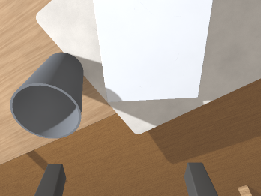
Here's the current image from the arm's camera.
1. I need the distance between the fingertips and the cup at (49,103). (Unit: cm)
28.5 centimetres
